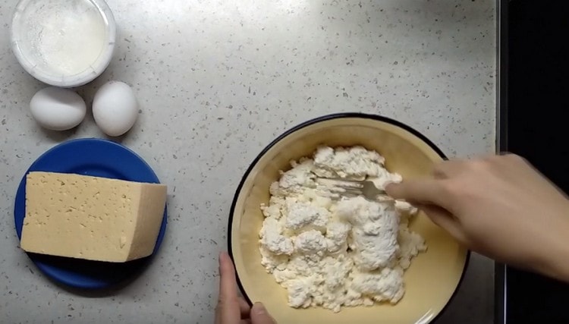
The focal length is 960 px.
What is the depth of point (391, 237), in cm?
95.3
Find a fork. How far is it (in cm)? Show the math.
Location: (357, 188)
Opposite edges: (318, 178), (392, 198)
Apparent span = sqrt((392 - 318)^2 + (198 - 178)^2) = 77 px
Actual span ≈ 7.8 cm
Distance = focal length * actual span / apparent span = 960 * 7.8 / 77 = 97.2 cm
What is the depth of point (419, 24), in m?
1.022
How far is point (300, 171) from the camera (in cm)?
97.5
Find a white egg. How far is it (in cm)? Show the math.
Location: (58, 108)
Opposite edges: (29, 104), (85, 112)
Apparent span = sqrt((85 - 29)^2 + (112 - 104)^2) = 57 px
Actual span ≈ 5.7 cm
Distance = focal length * actual span / apparent span = 960 * 5.7 / 57 = 96.0 cm
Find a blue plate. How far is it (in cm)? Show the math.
Location: (97, 167)
Opposite edges: (85, 288), (92, 138)
Apparent span = sqrt((92 - 85)^2 + (288 - 138)^2) = 150 px
Actual span ≈ 15.6 cm
Distance = focal length * actual span / apparent span = 960 * 15.6 / 150 = 99.8 cm
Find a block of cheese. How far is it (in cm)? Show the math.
Location: (92, 216)
Opposite edges: (26, 213), (161, 219)
Apparent span = sqrt((161 - 26)^2 + (219 - 213)^2) = 135 px
Actual span ≈ 13.6 cm
Distance = focal length * actual span / apparent span = 960 * 13.6 / 135 = 96.7 cm
